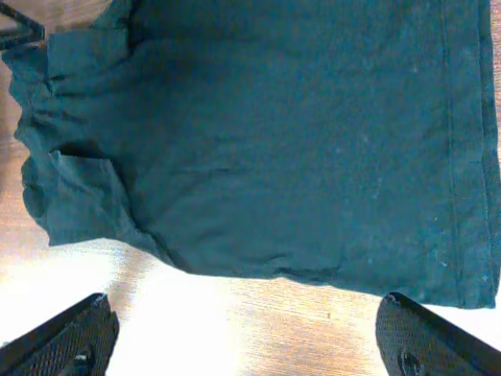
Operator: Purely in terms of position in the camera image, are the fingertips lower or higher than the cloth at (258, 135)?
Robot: lower
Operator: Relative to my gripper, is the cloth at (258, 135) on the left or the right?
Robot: right
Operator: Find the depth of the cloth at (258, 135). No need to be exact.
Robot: approx. 0.34 meters
